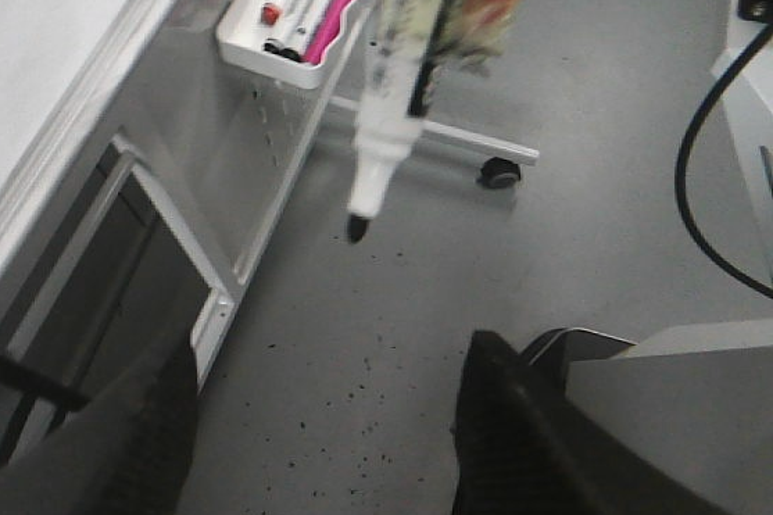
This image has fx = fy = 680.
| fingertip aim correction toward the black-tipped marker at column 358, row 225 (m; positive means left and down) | [-0.007, -0.012] |
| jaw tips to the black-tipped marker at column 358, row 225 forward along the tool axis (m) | 0.037 |
